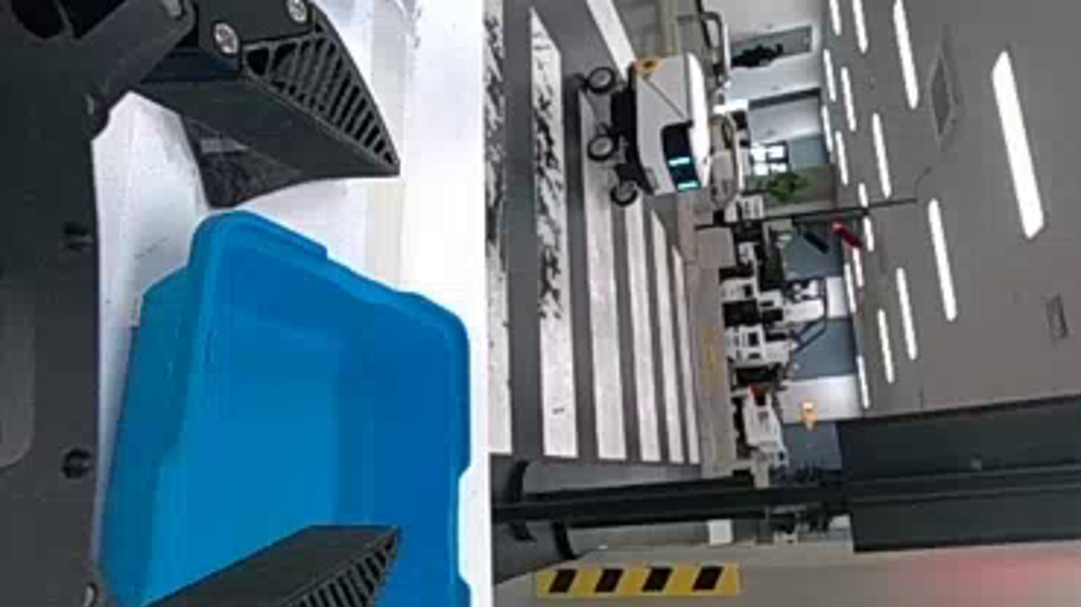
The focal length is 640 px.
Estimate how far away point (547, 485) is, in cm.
276.5
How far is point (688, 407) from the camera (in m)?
6.43
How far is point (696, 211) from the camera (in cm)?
728.0
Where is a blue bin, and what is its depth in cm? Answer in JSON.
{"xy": [293, 415], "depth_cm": 44.2}
